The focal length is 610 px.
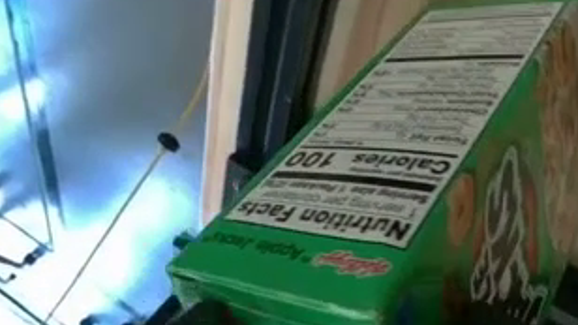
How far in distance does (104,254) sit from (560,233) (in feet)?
8.287

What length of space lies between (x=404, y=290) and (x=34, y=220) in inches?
113.28

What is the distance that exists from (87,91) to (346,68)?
1.875 meters

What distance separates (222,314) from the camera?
0.094 metres

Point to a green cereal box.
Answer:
[443, 220]

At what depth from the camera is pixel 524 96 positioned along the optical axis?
0.394ft

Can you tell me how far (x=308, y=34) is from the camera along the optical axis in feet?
0.637

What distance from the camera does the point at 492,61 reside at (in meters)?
0.129

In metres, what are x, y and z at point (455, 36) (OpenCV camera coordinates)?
(0.039, -0.029, 0.145)

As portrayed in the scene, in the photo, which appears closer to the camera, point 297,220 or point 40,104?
point 297,220

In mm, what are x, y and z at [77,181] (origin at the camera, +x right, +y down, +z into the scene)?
(-795, 73, 2304)

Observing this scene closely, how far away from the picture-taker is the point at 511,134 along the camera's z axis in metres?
0.116

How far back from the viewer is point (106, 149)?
2.083 metres

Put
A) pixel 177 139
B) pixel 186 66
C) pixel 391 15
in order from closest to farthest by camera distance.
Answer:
pixel 391 15 < pixel 186 66 < pixel 177 139

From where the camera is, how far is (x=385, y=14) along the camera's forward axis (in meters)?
0.186

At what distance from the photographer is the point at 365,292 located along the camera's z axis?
8.1 cm

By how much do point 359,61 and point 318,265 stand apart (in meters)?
0.123

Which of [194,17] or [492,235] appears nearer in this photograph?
[492,235]
